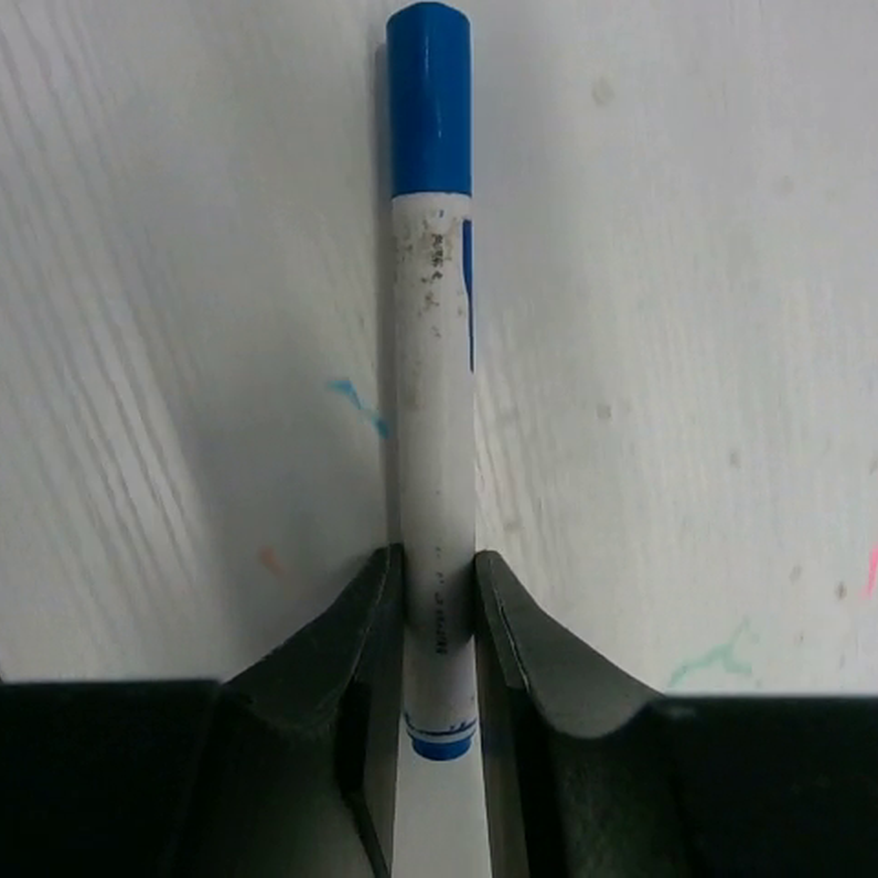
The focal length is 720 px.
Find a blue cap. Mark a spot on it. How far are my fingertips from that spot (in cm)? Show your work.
Where the fingertips would meet: pixel (437, 537), depth ≈ 14.9 cm
Blue cap: pixel (427, 35), depth ≈ 12.4 cm
Forward = object depth − fingertip depth = 12.4 − 14.9 = -2.5 cm
Right of the fingertips ≈ -0.2 cm
Down from the fingertips ≈ -9.0 cm
Distance = √(forward² + right² + down²) = √((-2.5)² + (-0.2)² + (-9.0)²) = 9.3 cm
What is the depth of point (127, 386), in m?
0.134
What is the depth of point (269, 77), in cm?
13.0
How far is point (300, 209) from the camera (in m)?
0.135
